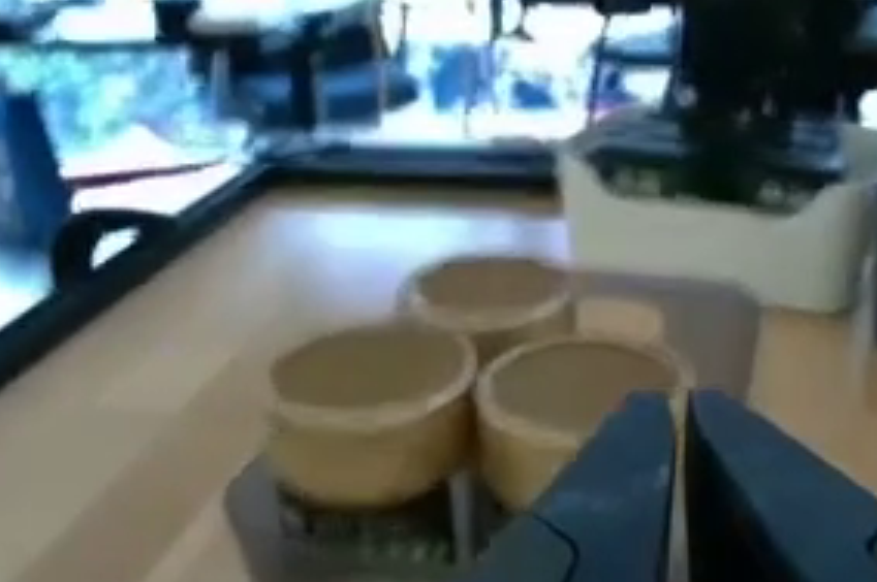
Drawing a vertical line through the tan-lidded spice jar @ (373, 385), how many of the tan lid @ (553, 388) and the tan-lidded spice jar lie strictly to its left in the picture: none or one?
None.

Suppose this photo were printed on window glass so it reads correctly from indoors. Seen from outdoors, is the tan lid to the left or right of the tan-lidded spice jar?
Left.

